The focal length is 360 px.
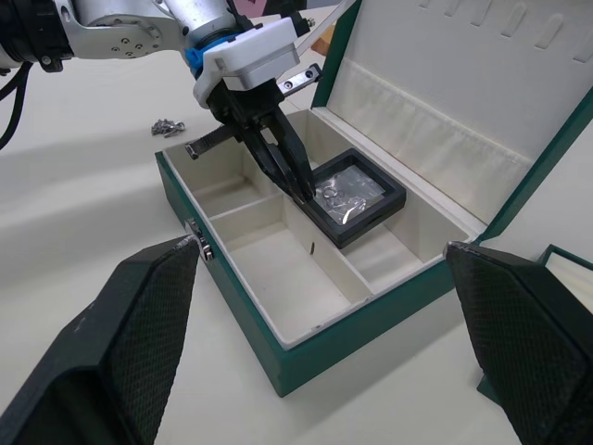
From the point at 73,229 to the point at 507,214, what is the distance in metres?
0.360

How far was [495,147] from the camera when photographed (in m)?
0.259

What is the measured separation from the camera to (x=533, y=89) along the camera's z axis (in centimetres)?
23.4

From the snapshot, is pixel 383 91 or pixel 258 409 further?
pixel 383 91

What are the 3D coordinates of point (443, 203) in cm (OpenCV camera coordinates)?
(11.9, -1.7, 28.8)

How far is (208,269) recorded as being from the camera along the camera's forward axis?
0.294 m

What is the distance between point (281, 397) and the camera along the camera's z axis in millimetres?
233

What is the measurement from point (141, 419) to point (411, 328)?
24.0cm

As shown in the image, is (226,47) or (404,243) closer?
(226,47)

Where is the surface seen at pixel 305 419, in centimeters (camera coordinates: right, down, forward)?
(0.7, 12.2, 22.7)

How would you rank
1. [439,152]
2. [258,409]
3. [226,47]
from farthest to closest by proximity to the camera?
[439,152] > [258,409] > [226,47]

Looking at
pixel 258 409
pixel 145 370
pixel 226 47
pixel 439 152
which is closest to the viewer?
pixel 145 370

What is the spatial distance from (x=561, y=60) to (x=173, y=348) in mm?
271

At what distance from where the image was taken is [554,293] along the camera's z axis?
0.068 meters

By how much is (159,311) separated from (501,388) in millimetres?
75

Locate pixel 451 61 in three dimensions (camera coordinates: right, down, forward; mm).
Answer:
(122, -127, 277)

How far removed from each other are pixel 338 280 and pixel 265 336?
9.5 centimetres

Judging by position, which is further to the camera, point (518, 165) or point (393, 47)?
point (393, 47)

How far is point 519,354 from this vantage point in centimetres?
7.1

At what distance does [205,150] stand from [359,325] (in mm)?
175

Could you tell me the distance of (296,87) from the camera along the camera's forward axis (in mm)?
295

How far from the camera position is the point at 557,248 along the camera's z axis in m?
0.302

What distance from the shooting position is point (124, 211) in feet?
1.141
